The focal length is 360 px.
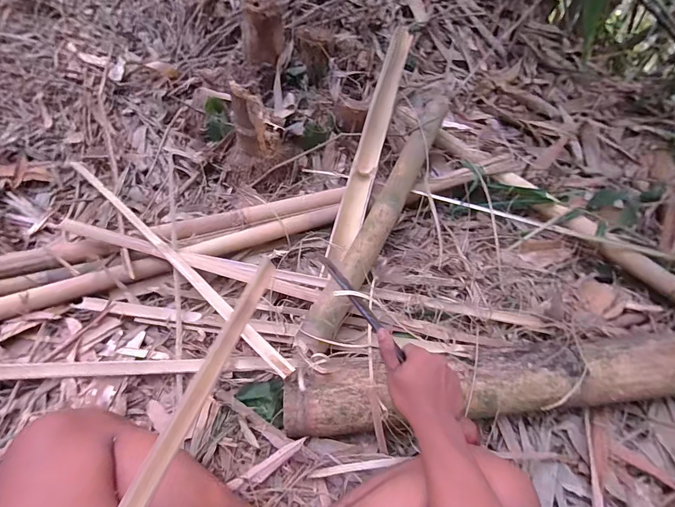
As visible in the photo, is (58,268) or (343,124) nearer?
(58,268)

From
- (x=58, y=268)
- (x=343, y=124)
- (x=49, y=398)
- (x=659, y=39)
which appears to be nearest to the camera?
(x=49, y=398)

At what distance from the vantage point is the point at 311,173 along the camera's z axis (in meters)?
1.04

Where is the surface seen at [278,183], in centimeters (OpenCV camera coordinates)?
(-16.8, -19.7, 102.4)

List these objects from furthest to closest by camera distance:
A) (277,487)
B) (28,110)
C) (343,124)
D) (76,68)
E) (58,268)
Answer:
(76,68)
(28,110)
(343,124)
(58,268)
(277,487)

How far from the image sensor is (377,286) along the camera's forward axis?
81.3 cm

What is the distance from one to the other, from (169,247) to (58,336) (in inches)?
10.64

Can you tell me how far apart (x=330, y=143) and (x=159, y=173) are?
50.2 cm

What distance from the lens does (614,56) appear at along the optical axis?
1675mm

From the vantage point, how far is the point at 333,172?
1.05 metres

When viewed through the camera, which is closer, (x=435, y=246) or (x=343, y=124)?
(x=435, y=246)

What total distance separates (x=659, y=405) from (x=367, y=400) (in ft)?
1.86

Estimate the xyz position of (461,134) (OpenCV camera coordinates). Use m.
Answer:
(0.391, -0.373, 1.142)

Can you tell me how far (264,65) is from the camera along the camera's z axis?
1117 mm

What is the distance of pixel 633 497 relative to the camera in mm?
558

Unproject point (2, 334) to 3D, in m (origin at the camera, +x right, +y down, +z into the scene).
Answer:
(-0.643, 0.155, 0.697)

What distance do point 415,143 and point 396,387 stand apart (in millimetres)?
677

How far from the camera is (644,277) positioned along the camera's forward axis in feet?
2.75

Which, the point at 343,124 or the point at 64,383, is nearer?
the point at 64,383

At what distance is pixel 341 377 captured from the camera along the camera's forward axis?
0.62m

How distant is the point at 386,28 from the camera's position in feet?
4.20

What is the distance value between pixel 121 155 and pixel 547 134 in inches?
51.70

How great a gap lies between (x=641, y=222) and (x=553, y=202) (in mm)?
341
